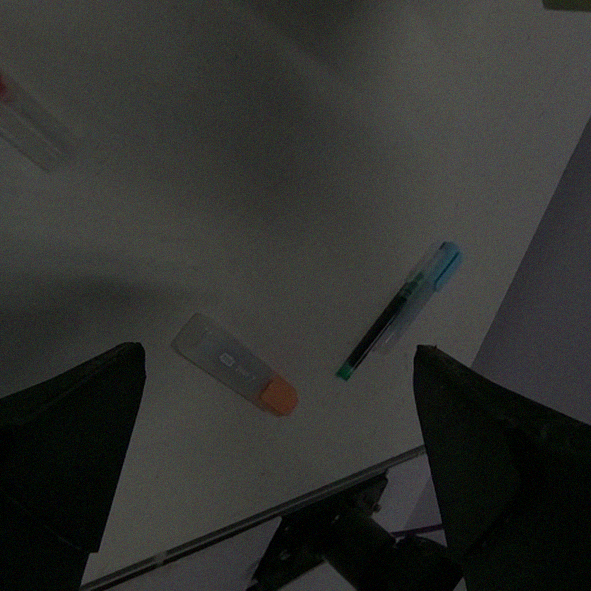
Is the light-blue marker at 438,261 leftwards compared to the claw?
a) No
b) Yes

a

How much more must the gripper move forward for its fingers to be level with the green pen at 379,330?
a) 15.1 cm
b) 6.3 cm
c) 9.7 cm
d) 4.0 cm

a

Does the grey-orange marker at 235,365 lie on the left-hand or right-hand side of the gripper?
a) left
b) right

a

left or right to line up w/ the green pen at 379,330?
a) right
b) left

a

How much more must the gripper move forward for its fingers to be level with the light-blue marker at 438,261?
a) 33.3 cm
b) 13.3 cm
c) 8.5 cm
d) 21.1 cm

d

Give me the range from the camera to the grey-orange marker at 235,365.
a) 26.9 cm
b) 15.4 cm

a

